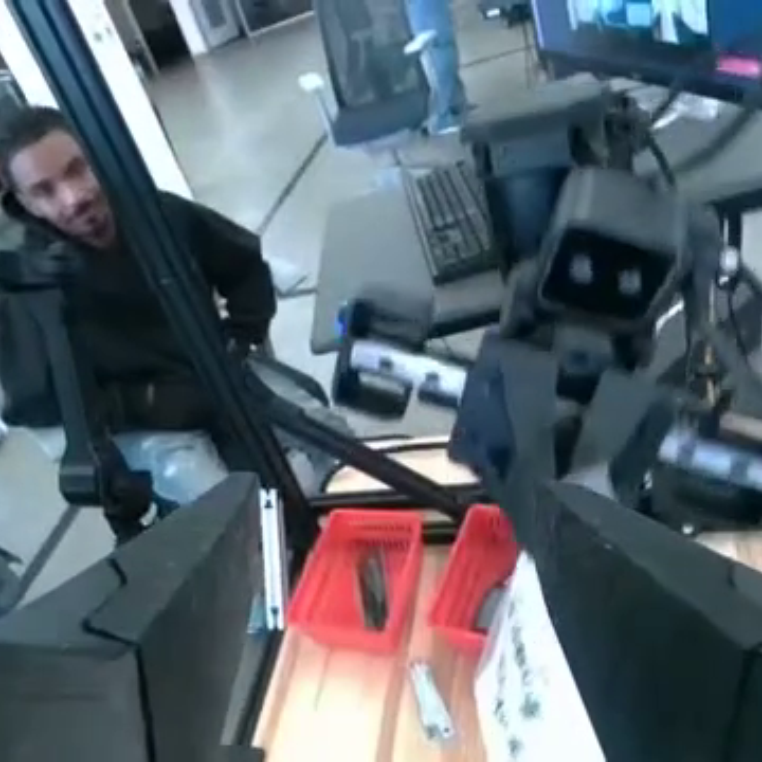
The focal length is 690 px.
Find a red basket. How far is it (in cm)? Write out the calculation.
Pixel: (356, 532)
Endpoints: (341, 646), (372, 510)
Span in the image = √((372 - 341)² + (646 - 510)²) = 139 px
Physical span ≈ 15.4 cm
Depth = focal length · physical span / span in the image = 690 · 15.4 / 139 = 76.4 cm
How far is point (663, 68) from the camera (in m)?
0.928
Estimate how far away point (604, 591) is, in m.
0.082
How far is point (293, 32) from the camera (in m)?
5.656
